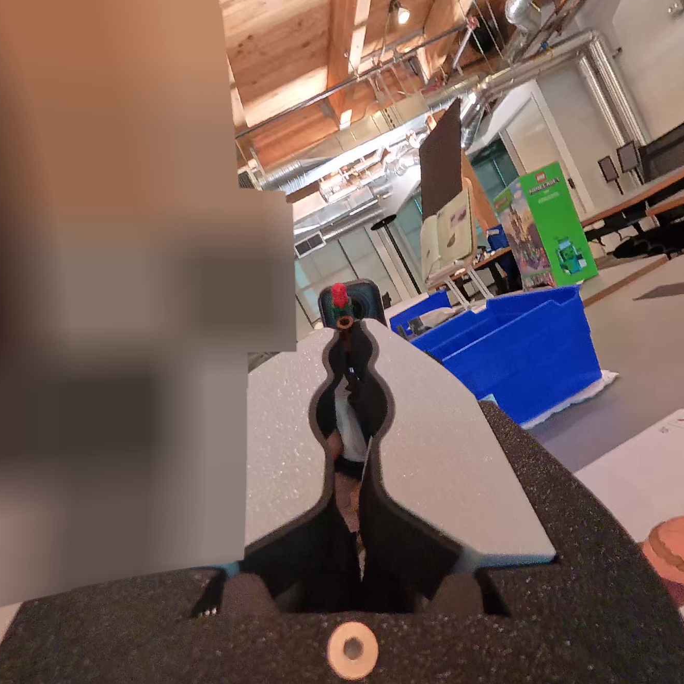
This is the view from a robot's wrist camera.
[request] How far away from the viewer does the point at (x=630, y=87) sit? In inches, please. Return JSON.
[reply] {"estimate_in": 192.5}
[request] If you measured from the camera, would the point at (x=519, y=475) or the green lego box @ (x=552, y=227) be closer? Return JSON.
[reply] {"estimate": "point at (x=519, y=475)"}
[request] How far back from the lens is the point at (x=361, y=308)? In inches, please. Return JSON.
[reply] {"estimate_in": 11.7}
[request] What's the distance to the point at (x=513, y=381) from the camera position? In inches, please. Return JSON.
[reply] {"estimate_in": 16.1}
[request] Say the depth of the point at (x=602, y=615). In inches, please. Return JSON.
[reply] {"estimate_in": 2.1}
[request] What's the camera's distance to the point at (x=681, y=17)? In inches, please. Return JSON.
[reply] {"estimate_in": 162.7}
